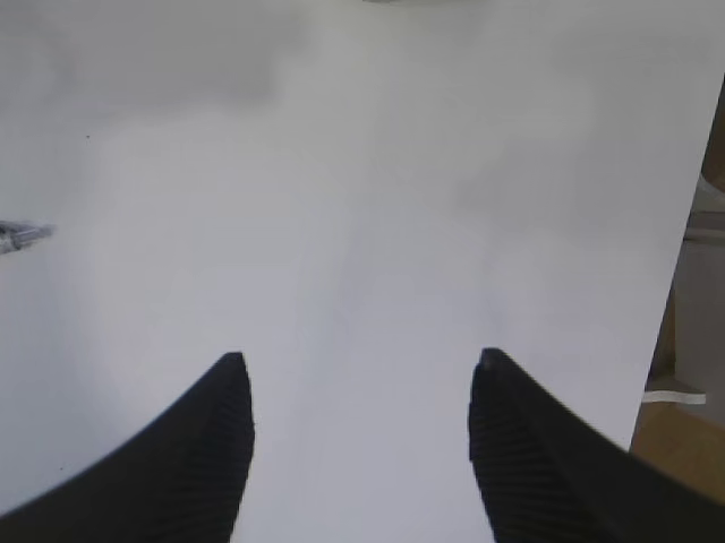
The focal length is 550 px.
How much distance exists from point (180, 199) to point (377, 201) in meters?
0.12

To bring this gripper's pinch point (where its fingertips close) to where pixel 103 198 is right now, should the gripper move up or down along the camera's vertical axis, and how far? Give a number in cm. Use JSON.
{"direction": "up", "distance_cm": 5.2}

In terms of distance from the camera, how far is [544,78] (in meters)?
0.37

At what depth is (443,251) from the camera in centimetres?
36.1

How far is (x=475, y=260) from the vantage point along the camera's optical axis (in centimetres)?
37.0

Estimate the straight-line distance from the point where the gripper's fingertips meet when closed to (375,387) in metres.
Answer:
0.24

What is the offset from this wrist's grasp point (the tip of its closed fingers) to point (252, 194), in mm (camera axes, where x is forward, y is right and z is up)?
(194, -63, 57)

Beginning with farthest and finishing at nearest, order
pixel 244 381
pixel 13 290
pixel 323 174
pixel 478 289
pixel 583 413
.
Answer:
pixel 583 413 > pixel 478 289 > pixel 323 174 > pixel 13 290 > pixel 244 381

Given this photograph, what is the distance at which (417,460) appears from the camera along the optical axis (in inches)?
14.55

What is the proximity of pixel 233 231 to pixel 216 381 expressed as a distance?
220 millimetres

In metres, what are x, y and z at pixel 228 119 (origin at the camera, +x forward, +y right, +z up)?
(0.307, -0.075, 0.072)

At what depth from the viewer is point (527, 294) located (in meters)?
0.39

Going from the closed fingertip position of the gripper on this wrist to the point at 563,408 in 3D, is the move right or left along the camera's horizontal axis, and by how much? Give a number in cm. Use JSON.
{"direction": "right", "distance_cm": 3.4}

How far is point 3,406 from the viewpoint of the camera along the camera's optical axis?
28.4cm

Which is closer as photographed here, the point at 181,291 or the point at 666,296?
the point at 181,291

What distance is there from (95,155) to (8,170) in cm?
4.0

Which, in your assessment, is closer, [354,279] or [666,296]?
[354,279]

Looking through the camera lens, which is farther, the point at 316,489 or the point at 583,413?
the point at 583,413

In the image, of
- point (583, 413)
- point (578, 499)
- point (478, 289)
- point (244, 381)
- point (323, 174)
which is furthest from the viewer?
point (583, 413)

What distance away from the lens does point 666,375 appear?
5.180 ft

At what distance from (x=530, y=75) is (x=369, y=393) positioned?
0.23 metres

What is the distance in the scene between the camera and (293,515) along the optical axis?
343mm

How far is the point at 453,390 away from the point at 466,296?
0.06 metres

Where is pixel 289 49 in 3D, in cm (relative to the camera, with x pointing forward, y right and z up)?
(31.4, -4.2, 11.3)

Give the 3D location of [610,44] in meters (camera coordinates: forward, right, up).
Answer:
(0.390, 0.170, 0.143)

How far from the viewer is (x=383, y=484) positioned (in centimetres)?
36.3

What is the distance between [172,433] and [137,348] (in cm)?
23.9
